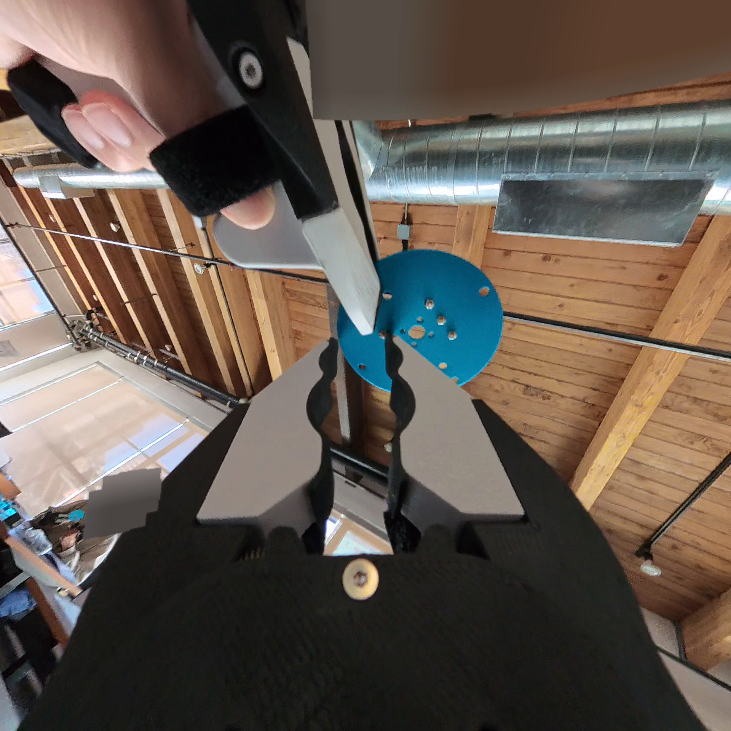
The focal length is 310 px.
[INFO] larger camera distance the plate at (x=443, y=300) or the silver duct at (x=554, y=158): The silver duct
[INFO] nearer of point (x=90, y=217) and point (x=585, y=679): Point (x=585, y=679)
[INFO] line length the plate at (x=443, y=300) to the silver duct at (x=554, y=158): 1.54 m
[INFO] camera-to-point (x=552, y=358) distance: 2.28 m
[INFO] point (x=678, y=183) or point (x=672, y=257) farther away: Point (x=672, y=257)
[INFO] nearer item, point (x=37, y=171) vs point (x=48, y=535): Point (x=48, y=535)
